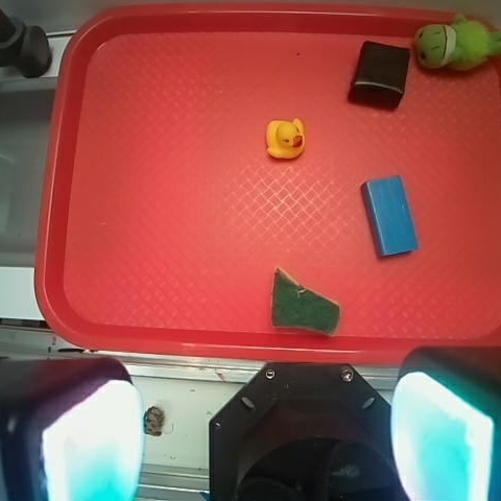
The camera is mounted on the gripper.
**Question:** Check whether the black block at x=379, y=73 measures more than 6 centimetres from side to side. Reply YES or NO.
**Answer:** NO

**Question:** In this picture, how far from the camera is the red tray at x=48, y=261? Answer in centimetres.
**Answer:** approx. 27.5 centimetres

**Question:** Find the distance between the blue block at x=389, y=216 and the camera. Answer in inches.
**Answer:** approx. 10.4 inches

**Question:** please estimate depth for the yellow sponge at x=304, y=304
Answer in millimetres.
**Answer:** approx. 246 millimetres

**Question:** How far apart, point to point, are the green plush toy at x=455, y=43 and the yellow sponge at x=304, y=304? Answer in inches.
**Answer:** approx. 9.6 inches

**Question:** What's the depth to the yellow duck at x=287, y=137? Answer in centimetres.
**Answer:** approx. 27.2 centimetres

